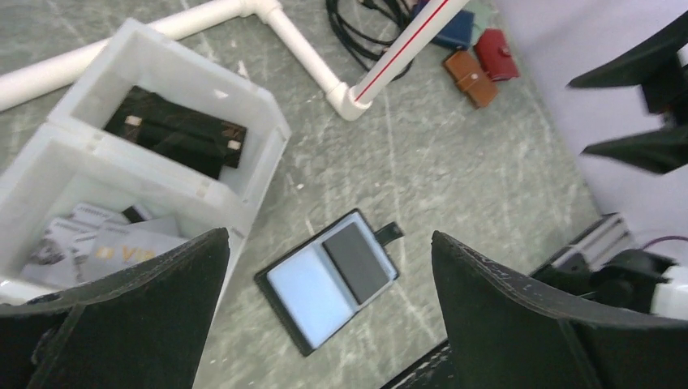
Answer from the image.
Query: Which direction, left or right as seen in the image, should the brown wallet be nudged to get it closer to the grey card-shaped rectangle?
Result: left
Query: With columns numbered from the right edge, is the column shift that would bring the brown wallet to the centre positive or negative?
Result: positive
Query: If objects in the photo were listed from top to bottom, which of the grey card-shaped rectangle or the brown wallet would come earlier?
Result: the brown wallet
